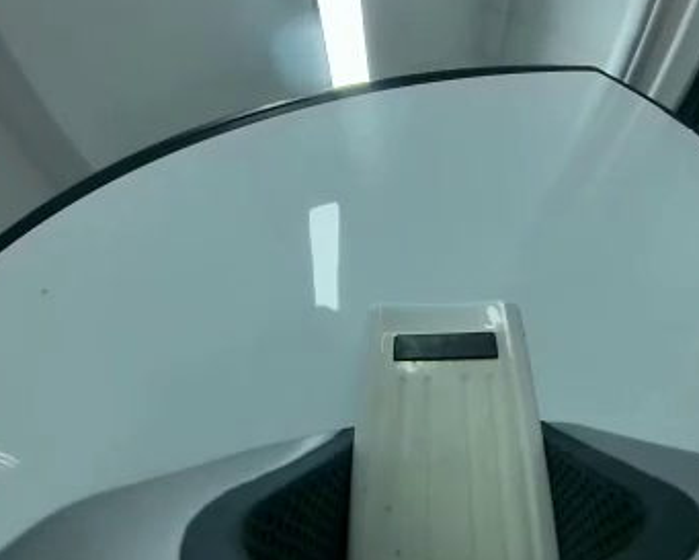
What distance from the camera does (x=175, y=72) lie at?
1.229 meters

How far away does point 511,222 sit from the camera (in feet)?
0.524

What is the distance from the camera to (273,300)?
142mm

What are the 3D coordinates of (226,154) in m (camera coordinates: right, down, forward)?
(-0.091, -0.089, 0.219)

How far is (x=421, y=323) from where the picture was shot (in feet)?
0.305

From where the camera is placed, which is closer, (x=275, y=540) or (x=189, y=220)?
(x=275, y=540)

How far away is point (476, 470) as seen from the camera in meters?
0.064

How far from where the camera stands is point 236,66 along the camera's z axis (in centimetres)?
133.0

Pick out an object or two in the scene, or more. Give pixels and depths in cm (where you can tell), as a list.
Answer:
- eraser (451, 481): 6.4 cm
- board (124, 314)

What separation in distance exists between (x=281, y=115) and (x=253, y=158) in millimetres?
66

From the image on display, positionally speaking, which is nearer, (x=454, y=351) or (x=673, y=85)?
(x=454, y=351)

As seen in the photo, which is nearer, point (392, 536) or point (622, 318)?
point (392, 536)

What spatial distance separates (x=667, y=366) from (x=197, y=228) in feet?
0.850

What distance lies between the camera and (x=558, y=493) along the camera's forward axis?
56 millimetres

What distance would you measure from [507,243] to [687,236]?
0.165 m

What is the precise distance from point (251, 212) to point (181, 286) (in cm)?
5.6

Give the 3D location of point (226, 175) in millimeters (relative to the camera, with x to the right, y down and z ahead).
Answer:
(-83, -68, 203)

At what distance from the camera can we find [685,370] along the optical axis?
92 millimetres
